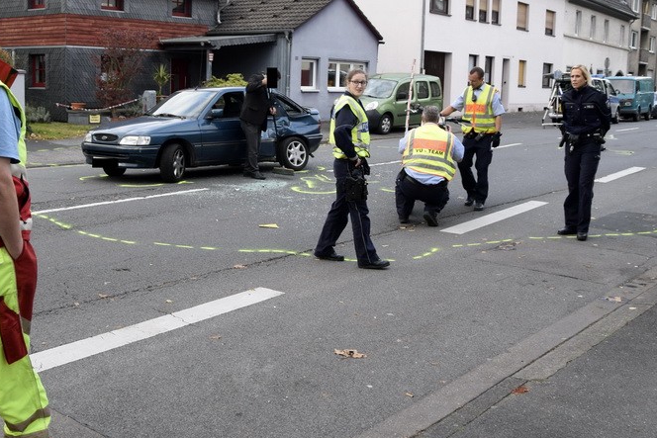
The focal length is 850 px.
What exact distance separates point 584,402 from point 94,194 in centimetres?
865

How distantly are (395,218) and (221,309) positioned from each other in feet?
16.2

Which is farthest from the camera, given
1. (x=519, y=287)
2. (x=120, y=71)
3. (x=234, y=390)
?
(x=120, y=71)

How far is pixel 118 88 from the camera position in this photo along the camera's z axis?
89.8ft

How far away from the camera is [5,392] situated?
342cm

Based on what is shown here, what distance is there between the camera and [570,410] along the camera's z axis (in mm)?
4662

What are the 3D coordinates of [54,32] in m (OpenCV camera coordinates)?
(-9.30, -6.36, 28.12)

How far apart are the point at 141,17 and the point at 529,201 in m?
20.6

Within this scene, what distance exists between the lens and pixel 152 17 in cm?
3007

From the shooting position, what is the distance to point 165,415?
432 centimetres

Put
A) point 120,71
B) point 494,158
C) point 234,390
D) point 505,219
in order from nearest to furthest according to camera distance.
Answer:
point 234,390
point 505,219
point 494,158
point 120,71

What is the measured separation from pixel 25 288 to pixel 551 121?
3239 centimetres

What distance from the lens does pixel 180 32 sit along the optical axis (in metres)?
31.0

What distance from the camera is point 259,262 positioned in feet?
26.6

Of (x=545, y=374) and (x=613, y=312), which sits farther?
(x=613, y=312)

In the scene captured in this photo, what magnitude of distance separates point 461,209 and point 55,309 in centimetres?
691

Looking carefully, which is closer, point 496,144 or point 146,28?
point 496,144

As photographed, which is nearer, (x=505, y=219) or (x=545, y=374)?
(x=545, y=374)

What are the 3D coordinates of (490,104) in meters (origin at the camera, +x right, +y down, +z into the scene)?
(2.19, -1.57, 11.68)

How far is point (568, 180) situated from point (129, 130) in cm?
683

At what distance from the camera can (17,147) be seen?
10.5 ft

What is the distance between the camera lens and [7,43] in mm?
30078

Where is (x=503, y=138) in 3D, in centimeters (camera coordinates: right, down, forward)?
(504, -233, 2495)
